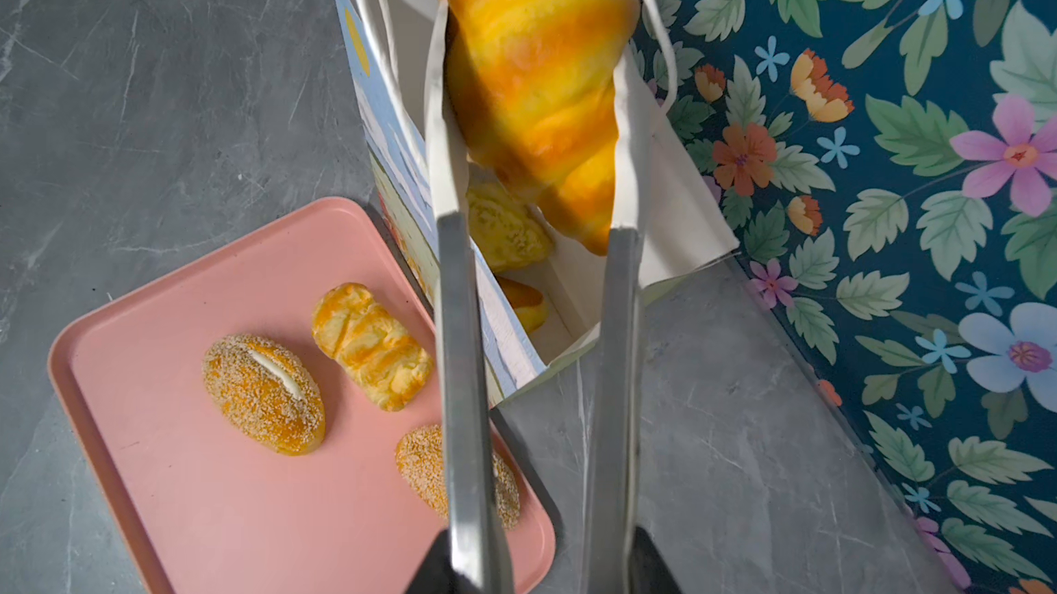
Q1. To have a horizontal scan of the image reach the pastry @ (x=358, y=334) before the ridged croissant, should it begin at the right or left edge?
A1. left

Q2. If a laser pointer held at the ridged croissant put its dot on the pastry, in which direction across the image was it shining, right or left?
A2. left

Q3. If a function returns true when its first argument is nearer the camera, does `check(the pastry, the ridged croissant)` return true?
A3. no

